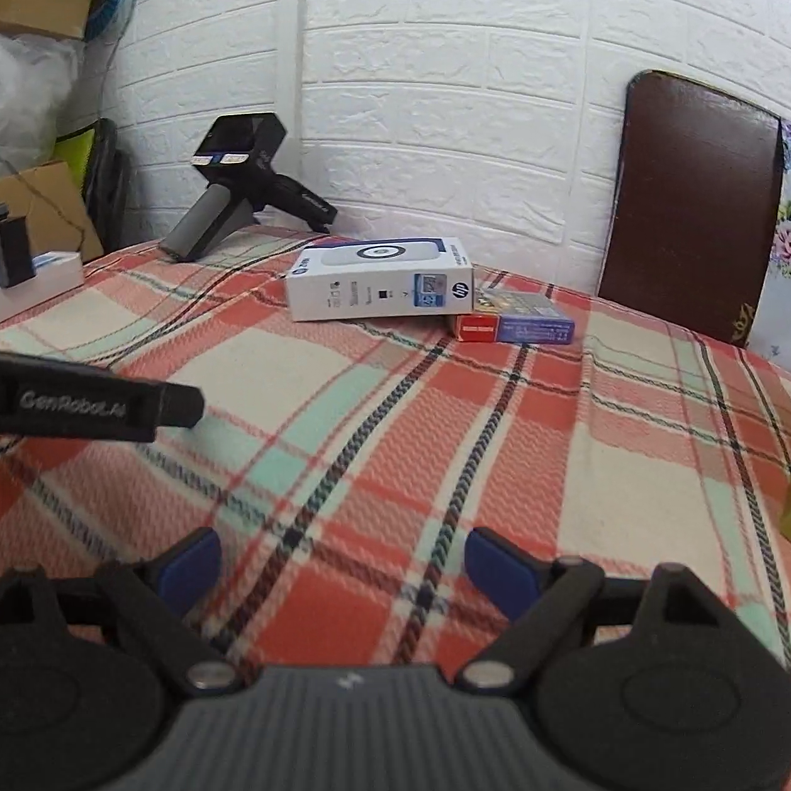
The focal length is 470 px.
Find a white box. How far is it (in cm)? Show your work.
Position in the image: (382, 280)
Opposite edges: (285, 284), (473, 274)
Span in pixels = √((473 − 285)² + (284 − 274)²) = 188 px
Real span ≈ 11.5 cm
Depth = focal length × real span ÷ span in pixels = 470 × 11.5 ÷ 188 = 28.8 cm
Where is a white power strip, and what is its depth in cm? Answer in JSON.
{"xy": [21, 294], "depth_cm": 31.5}
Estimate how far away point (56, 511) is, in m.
0.157
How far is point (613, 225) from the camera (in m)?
0.376
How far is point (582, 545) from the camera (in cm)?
15.5
